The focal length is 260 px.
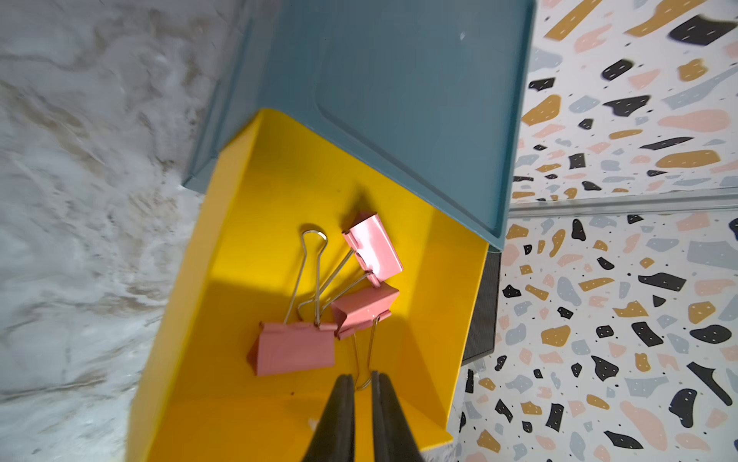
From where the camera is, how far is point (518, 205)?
665mm

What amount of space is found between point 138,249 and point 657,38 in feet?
1.750

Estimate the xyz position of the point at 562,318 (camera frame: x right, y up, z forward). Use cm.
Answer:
(44.6, -16.4, 58.1)

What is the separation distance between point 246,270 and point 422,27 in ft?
0.496

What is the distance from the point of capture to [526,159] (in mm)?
493

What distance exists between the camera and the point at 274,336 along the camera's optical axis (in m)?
0.148

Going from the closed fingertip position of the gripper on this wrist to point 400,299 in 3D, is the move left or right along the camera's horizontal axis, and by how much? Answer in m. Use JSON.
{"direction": "right", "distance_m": 0.032}

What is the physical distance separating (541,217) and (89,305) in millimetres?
807

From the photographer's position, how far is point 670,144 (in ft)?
1.248

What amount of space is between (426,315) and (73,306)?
28.7 centimetres

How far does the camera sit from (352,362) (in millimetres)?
200

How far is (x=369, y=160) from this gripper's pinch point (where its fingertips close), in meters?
0.083

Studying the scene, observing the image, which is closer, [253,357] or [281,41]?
[281,41]

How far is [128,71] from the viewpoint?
22.2cm

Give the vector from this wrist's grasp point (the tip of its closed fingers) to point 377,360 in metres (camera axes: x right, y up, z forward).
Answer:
(0.011, -0.044, 0.122)

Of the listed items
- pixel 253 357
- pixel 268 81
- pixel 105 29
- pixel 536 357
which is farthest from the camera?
pixel 536 357

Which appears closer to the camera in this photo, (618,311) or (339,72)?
(339,72)

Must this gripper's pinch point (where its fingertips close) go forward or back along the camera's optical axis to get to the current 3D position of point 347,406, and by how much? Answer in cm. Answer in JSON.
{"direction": "back", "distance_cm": 1.7}

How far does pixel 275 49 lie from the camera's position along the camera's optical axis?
0.088m

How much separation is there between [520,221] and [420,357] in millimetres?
609

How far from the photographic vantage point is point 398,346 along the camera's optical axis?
230 millimetres

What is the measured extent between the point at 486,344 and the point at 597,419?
238 mm

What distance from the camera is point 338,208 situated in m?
0.177

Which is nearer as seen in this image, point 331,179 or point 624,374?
point 331,179

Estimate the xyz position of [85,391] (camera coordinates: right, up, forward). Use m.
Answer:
(-0.230, -0.116, 0.213)

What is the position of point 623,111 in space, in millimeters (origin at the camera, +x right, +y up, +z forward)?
(348, 162, 347)

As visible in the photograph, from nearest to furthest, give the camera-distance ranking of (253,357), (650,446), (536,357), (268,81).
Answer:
(268,81) < (253,357) < (650,446) < (536,357)
